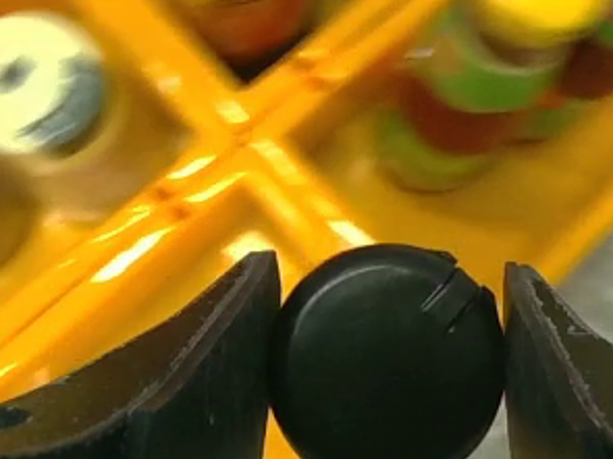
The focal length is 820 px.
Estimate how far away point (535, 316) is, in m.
0.114
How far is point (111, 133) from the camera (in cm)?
28.1
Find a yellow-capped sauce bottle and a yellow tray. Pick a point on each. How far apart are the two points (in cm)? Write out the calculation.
Yellow-capped sauce bottle: pixel (470, 84), depth: about 24.5 cm
Yellow tray: pixel (50, 302), depth: about 27.5 cm
Gap across the image: about 15.8 cm
Depth gap = 27.5 - 24.5 = 3.0 cm
Total distance = sqrt(gap across the image^2 + depth gap^2) = sqrt(15.8^2 + 3.0^2) = 16.1 cm
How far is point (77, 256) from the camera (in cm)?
28.0
